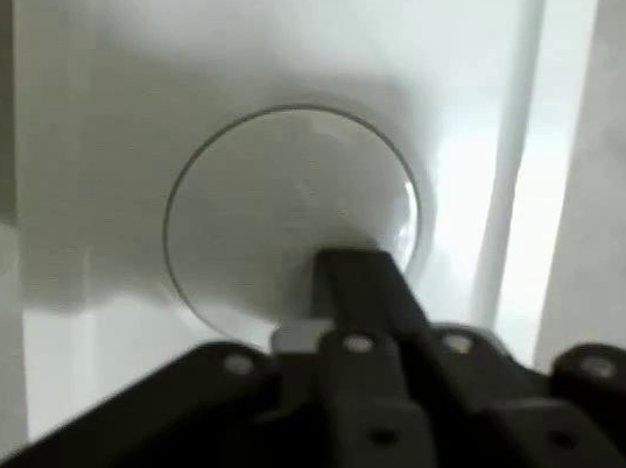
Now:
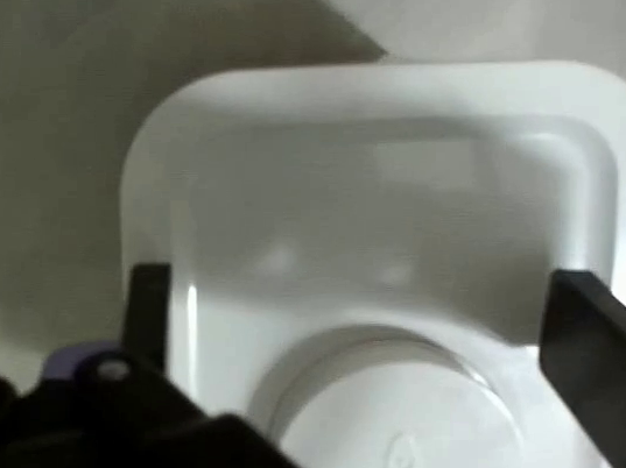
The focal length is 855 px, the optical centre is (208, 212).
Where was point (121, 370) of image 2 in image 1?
on the gripper
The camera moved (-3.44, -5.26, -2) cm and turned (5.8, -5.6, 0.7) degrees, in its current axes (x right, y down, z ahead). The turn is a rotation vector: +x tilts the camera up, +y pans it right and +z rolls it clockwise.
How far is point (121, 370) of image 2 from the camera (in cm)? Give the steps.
Match in image 1: it moves with the camera, so can't triangulate
Estimated depth ≈ 11.9 cm
